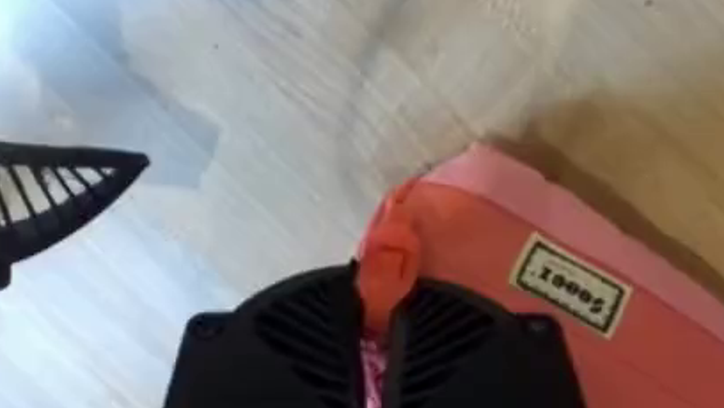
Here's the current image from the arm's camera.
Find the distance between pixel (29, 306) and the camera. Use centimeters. about 35.1 centimetres
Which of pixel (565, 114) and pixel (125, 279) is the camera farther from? pixel (125, 279)
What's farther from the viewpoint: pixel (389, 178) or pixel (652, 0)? pixel (389, 178)
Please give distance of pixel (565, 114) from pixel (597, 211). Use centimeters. about 4.0 centimetres
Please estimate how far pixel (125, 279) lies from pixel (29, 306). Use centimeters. about 6.9 centimetres
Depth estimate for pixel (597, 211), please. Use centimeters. about 24.7 centimetres
